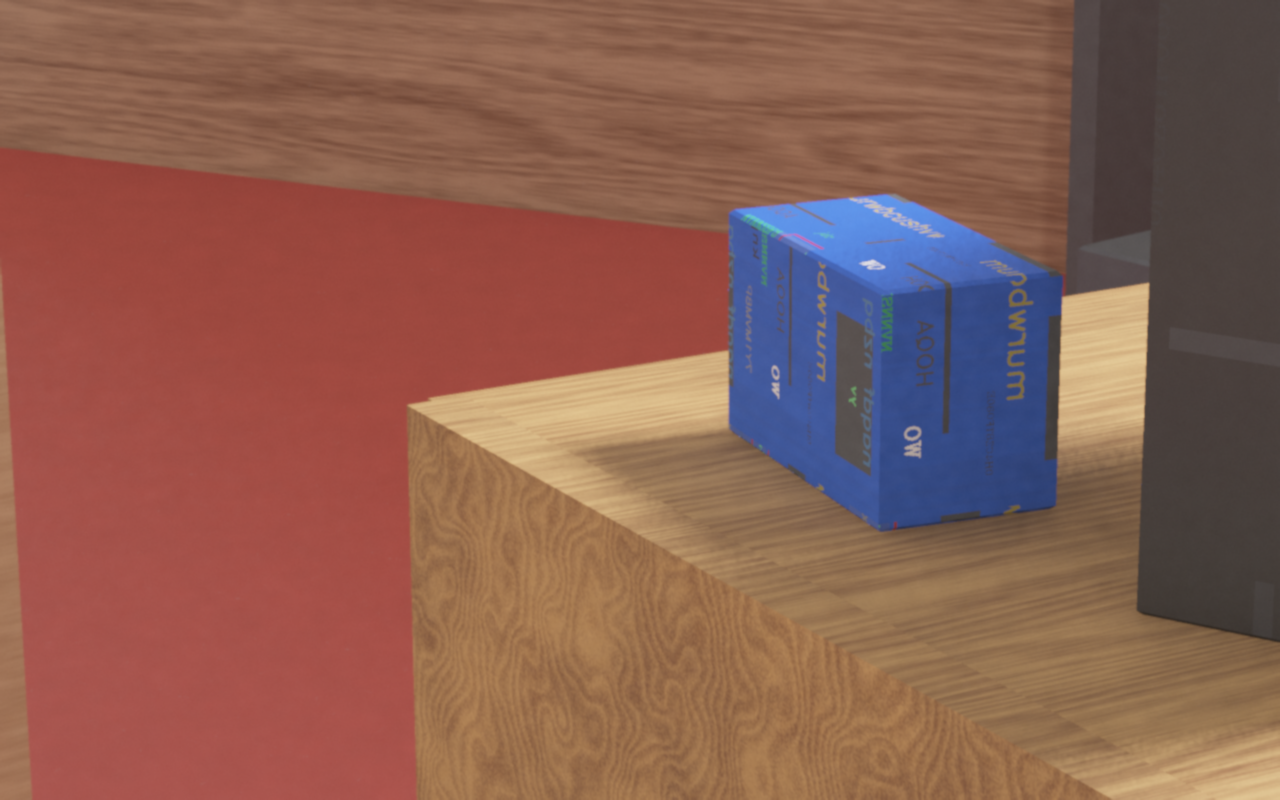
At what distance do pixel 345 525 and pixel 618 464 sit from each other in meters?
3.095

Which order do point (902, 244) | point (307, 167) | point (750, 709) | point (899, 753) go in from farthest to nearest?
point (307, 167)
point (902, 244)
point (750, 709)
point (899, 753)

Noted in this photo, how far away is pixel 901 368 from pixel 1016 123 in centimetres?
418.7

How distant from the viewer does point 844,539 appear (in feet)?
2.070

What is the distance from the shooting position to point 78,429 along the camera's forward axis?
13.455ft

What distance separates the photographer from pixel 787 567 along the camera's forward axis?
616 mm

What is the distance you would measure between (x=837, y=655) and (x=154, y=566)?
309.8 centimetres

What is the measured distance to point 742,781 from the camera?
0.612 meters

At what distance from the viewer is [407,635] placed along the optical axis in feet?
11.225

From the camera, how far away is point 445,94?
5.194 m

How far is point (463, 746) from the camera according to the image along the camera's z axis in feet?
2.341

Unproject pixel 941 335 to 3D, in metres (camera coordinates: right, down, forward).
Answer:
(0.055, -0.012, 0.628)

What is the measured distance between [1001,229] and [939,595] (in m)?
4.252

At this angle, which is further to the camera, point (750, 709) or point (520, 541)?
point (520, 541)

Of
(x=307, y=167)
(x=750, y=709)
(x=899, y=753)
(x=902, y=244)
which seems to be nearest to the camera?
(x=899, y=753)

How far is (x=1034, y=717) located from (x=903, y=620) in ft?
0.162

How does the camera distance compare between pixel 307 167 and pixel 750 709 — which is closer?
pixel 750 709

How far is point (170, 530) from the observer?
373.8cm

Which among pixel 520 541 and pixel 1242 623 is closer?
pixel 1242 623

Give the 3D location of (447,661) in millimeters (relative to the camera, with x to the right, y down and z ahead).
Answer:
(-40, 54, 714)

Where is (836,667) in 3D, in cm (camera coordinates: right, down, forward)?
(3.3, 4.5, 57.8)

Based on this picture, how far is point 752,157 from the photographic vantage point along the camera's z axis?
16.327 feet

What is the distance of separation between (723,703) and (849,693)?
0.143 feet
